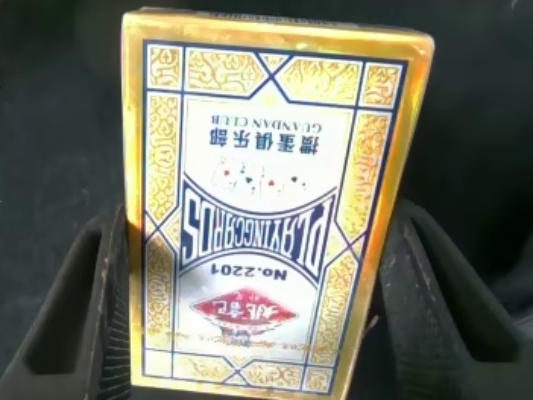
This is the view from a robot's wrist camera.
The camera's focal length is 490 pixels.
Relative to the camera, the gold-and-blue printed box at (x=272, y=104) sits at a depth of 9.5 centimetres.
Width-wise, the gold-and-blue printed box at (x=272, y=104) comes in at 5.6 centimetres.
